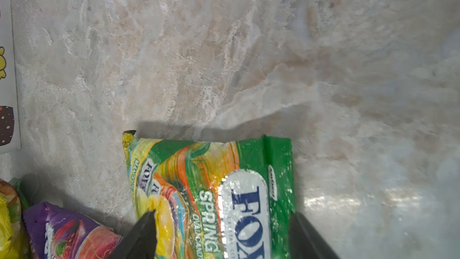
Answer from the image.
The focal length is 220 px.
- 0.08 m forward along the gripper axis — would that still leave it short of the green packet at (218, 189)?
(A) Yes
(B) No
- B
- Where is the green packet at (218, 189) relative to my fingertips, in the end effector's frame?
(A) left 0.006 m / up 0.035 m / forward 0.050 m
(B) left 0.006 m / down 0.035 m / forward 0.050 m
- B
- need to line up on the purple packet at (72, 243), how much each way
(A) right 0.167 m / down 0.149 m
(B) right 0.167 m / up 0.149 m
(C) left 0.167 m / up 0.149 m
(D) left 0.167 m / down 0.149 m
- D
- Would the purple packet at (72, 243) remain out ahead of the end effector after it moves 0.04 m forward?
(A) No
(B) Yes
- B
